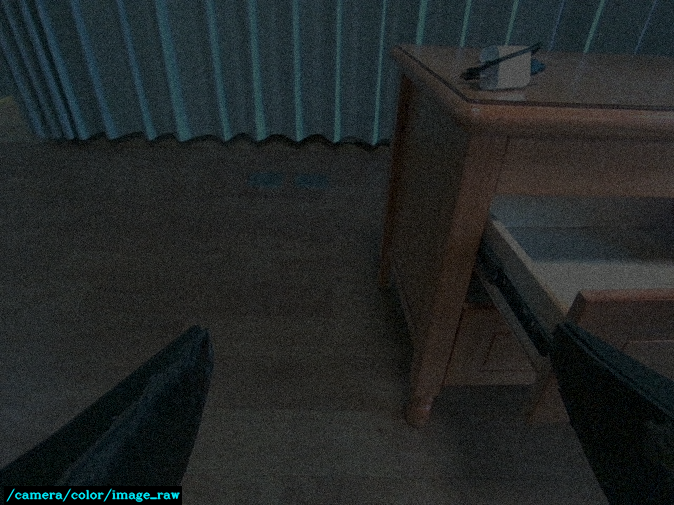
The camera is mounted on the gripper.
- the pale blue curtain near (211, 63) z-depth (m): 1.62
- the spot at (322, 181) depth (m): 1.52
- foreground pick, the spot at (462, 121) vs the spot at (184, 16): spot at (462, 121)
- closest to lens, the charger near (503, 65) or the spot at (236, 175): charger near (503, 65)
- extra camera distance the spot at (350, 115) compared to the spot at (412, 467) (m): 1.19
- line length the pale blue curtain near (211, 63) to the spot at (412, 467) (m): 1.58
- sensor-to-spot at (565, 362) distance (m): 0.09
